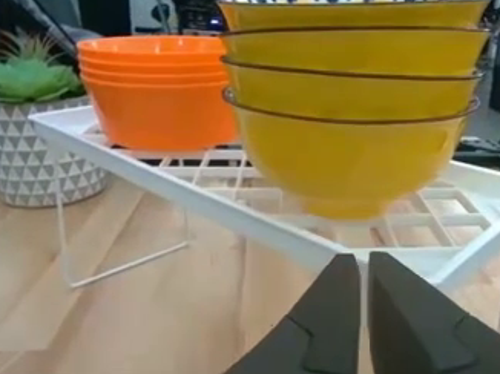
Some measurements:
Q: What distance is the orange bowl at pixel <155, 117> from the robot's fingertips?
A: about 23.1 centimetres
